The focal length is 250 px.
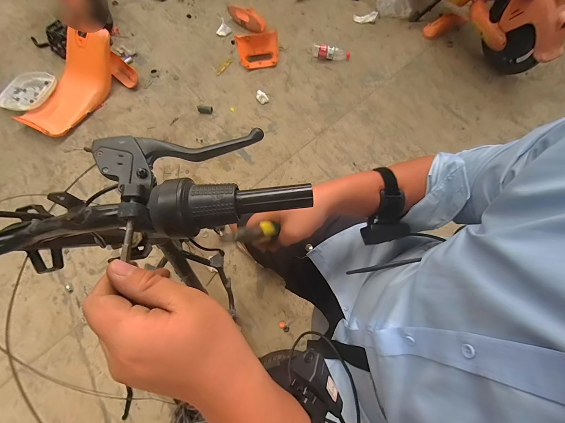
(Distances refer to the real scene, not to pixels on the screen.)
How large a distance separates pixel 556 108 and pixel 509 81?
0.283 meters

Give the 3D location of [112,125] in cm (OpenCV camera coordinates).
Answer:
(-93.4, -47.3, 140.1)

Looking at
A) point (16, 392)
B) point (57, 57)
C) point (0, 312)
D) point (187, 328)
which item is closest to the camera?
point (187, 328)

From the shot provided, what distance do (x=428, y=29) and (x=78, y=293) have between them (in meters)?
2.339

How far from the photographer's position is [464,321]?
217 mm

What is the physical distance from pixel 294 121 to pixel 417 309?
1217mm

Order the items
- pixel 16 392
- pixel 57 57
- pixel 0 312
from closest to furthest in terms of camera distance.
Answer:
pixel 16 392, pixel 0 312, pixel 57 57

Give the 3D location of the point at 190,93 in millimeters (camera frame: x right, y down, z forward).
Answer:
(-516, -663, 1428)

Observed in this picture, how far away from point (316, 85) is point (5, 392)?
1.865m

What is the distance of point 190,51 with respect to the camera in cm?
153.8

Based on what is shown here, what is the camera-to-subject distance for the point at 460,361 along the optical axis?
0.693 ft

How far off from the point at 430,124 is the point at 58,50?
2.157m

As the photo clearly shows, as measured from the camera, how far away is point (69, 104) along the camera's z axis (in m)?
1.374

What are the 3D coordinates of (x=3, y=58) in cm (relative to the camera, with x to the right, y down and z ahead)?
(-173.5, -95.2, 158.4)

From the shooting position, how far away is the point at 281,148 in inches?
50.27

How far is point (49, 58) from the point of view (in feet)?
5.114

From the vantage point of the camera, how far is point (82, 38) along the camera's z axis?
52.03 inches

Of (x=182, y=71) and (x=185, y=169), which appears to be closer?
(x=185, y=169)

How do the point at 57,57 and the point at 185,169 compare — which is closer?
the point at 185,169

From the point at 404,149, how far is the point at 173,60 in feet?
4.663

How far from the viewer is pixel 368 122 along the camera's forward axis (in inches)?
52.29

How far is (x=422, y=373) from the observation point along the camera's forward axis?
0.810 ft

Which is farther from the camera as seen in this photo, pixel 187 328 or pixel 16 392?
pixel 16 392
